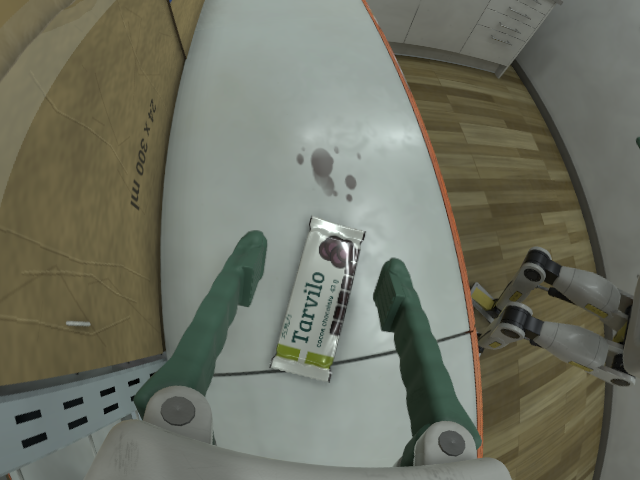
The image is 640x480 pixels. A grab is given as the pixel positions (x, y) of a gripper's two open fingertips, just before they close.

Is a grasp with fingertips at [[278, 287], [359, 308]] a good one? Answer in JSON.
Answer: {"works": true}

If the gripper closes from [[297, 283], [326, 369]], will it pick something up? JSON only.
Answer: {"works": false, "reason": "too_narrow"}

